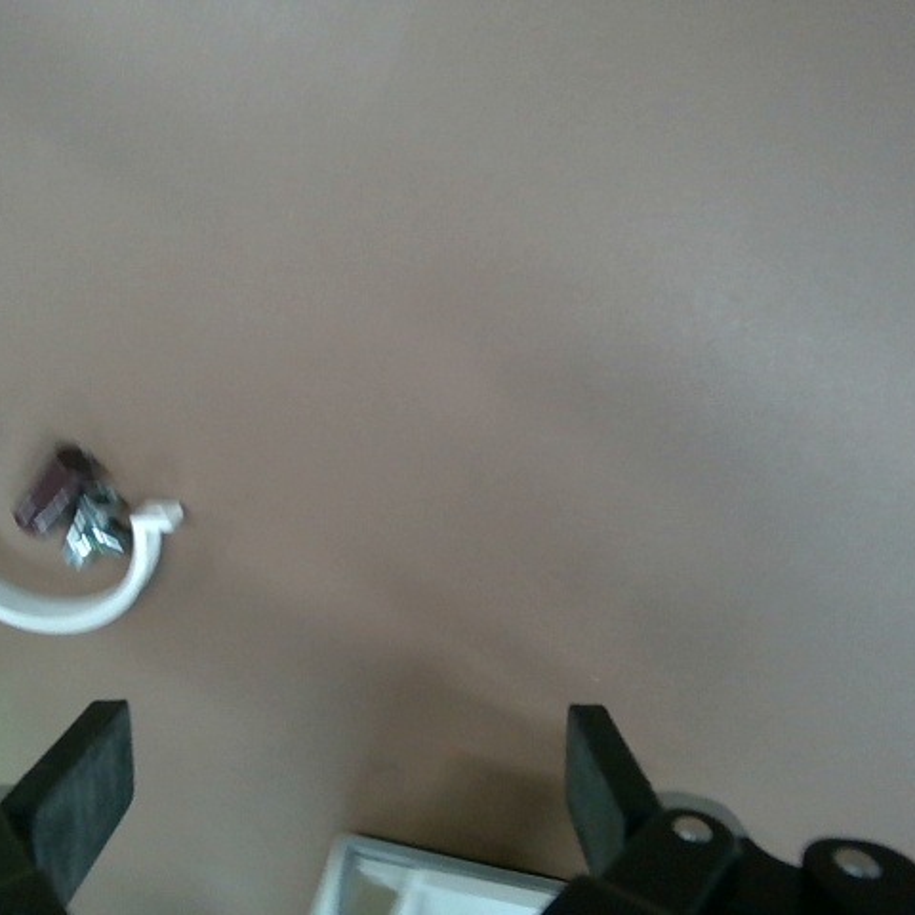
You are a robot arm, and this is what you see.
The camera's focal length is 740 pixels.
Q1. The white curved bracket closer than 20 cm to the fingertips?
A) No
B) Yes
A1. A

